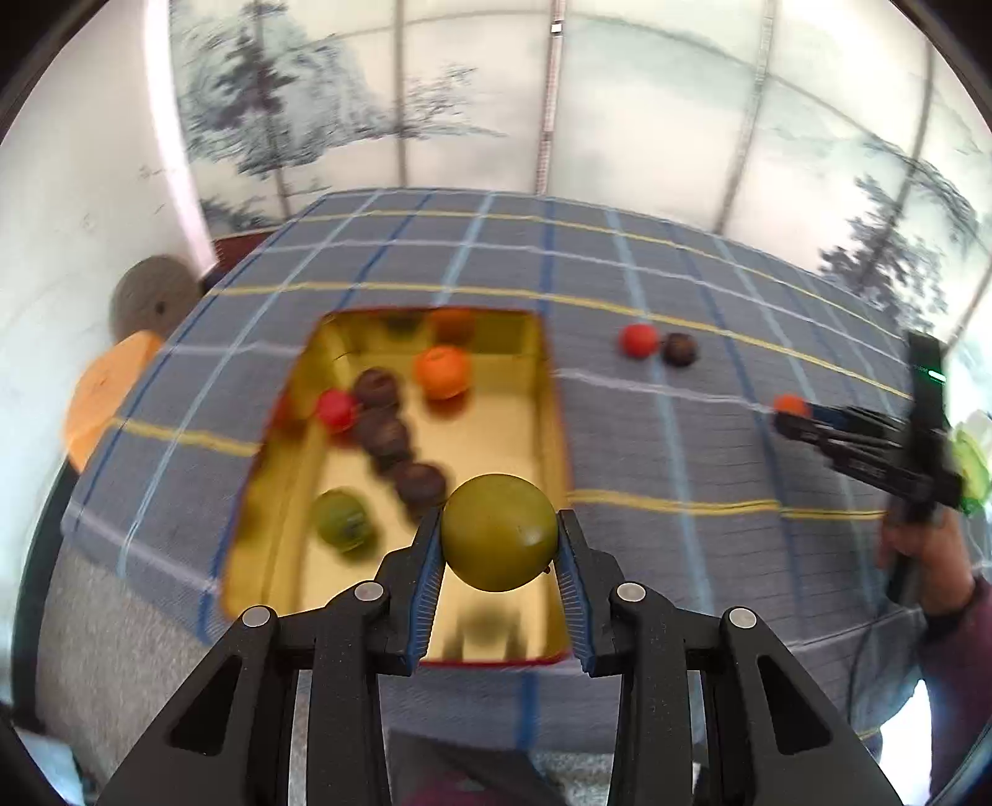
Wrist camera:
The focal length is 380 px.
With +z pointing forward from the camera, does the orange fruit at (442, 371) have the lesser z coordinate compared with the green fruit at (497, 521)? no
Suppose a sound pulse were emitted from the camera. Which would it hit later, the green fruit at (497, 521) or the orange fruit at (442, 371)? the orange fruit
